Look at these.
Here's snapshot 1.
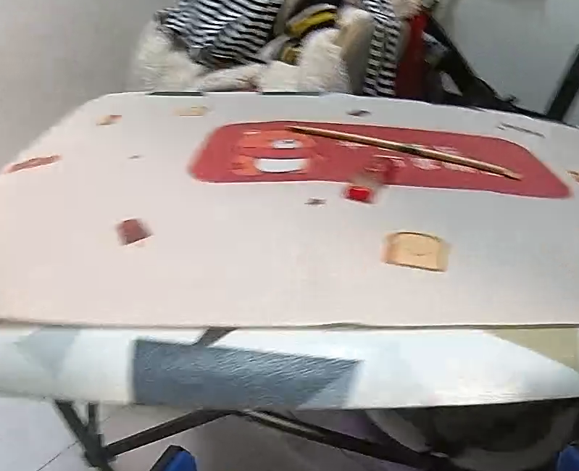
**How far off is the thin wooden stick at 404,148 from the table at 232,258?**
About 0.253 meters.

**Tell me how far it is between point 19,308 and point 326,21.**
About 0.806 meters.

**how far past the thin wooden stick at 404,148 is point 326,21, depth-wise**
About 0.395 meters.

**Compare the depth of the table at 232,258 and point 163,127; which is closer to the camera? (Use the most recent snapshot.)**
The table at 232,258.

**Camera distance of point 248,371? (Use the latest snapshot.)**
About 0.211 meters.

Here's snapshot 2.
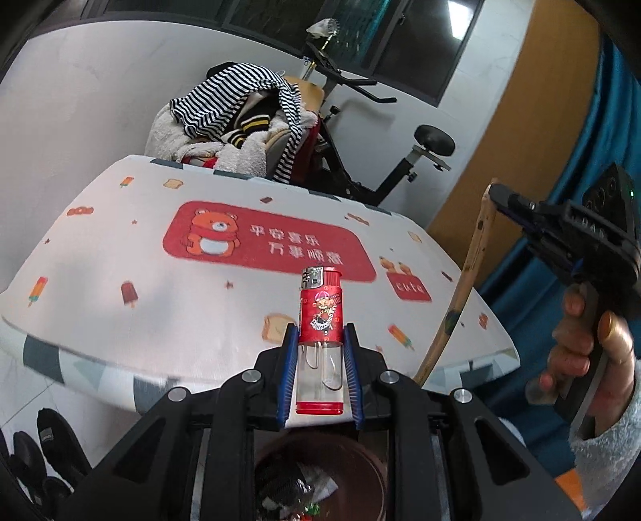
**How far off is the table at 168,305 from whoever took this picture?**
About 0.258 meters.

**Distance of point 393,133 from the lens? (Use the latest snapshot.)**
About 1.214 meters.

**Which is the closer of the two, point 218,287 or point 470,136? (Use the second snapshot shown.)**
Point 218,287.

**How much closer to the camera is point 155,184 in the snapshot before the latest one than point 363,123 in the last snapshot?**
0.891 meters.

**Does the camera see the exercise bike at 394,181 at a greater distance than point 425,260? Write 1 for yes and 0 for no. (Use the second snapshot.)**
1

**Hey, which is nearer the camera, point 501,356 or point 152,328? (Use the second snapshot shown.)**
Point 152,328.

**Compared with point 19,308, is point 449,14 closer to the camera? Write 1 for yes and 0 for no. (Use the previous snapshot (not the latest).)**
0

